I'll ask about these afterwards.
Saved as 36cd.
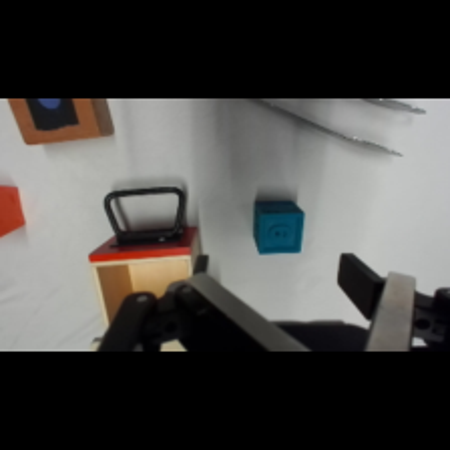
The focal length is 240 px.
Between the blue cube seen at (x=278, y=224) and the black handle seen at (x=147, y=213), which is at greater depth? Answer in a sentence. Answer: Between the blue cube seen at (x=278, y=224) and the black handle seen at (x=147, y=213), the more distant from the lens is the black handle.
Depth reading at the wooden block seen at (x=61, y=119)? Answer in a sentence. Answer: The range from the camera to the wooden block seen at (x=61, y=119) is 262 millimetres.
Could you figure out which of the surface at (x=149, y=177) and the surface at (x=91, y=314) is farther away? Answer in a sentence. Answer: For the surface at (x=149, y=177) versus the surface at (x=91, y=314), the deeper object is the surface at (x=91, y=314).
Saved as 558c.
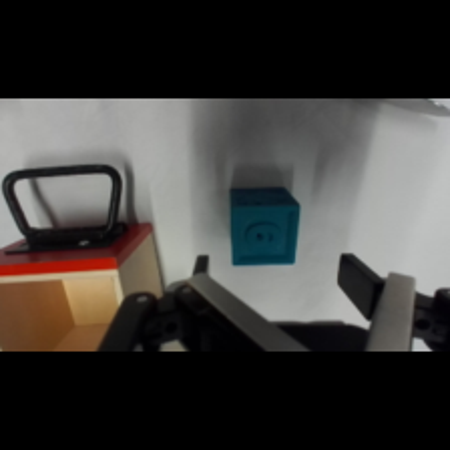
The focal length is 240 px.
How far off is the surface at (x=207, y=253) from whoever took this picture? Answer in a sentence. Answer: From where the picture was taken, the surface at (x=207, y=253) is about 257 millimetres away.
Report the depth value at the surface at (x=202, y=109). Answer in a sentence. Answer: The picture puts the surface at (x=202, y=109) at a depth of 205 millimetres.
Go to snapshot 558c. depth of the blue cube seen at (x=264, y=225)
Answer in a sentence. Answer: The blue cube seen at (x=264, y=225) is at a depth of 190 millimetres.
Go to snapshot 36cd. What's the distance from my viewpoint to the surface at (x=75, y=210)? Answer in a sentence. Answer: The z-distance from the camera to the surface at (x=75, y=210) is 335 millimetres.
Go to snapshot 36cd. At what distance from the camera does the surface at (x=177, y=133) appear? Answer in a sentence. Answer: The surface at (x=177, y=133) lies at roughly 303 millimetres from the camera.
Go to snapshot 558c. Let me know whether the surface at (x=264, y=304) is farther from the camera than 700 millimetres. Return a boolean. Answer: False
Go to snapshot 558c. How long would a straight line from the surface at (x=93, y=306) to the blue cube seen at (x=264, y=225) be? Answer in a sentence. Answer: Measured in 3D, the distance from the surface at (x=93, y=306) to the blue cube seen at (x=264, y=225) is 218 millimetres.
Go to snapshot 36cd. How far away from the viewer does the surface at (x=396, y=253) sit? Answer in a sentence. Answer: Measured from the camera, the surface at (x=396, y=253) is 370 millimetres away.
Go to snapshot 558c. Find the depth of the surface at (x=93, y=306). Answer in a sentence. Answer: From the lens, the surface at (x=93, y=306) is about 275 millimetres away.
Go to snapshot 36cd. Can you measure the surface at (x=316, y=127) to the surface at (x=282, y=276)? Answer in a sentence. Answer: The surface at (x=316, y=127) and the surface at (x=282, y=276) sit about 217 millimetres from each other.
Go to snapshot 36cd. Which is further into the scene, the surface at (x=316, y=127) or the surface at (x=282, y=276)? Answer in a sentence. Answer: For the surface at (x=316, y=127) versus the surface at (x=282, y=276), the deeper object is the surface at (x=282, y=276).
